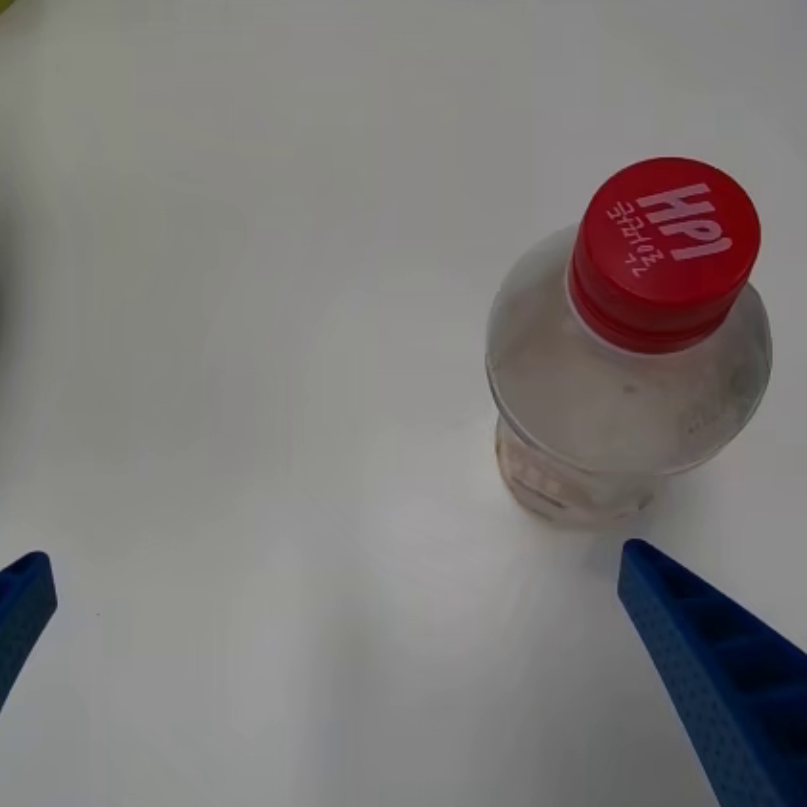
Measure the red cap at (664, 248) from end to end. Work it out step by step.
Physical span ≈ 3.6 cm
Endpoints: (616, 346), (707, 165)
Apparent span = sqrt((707 - 616)^2 + (346 - 165)^2) = 203 px
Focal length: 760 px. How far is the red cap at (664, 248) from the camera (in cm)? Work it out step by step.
Distance from the camera = focal length * physical span / apparent span = 760 * 3.6 / 203 = 13.5 cm
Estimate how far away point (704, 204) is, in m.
0.13
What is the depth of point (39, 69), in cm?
46.1
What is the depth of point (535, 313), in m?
0.17
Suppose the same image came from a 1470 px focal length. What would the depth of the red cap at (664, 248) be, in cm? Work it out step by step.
Distance from the camera = focal length * physical span / apparent span = 1470 * 3.6 / 203 = 26.1 cm
